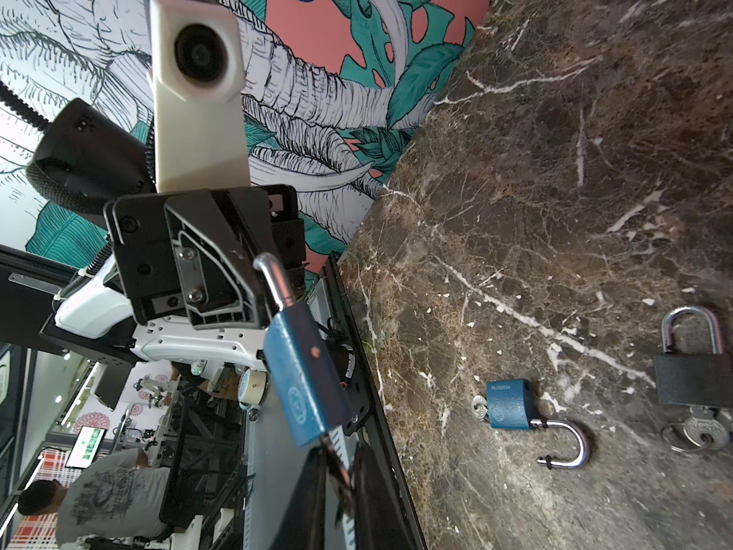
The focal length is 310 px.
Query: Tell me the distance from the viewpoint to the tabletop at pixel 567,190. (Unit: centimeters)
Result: 31.6 centimeters
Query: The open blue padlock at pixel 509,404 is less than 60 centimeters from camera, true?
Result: yes
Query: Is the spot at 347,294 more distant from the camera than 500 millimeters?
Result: yes
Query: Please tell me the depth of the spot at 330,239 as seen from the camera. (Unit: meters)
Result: 0.745 meters
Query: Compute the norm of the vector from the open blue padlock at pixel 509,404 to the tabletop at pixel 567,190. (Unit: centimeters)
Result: 19.6 centimeters
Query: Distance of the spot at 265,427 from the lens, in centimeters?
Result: 72.8 centimeters
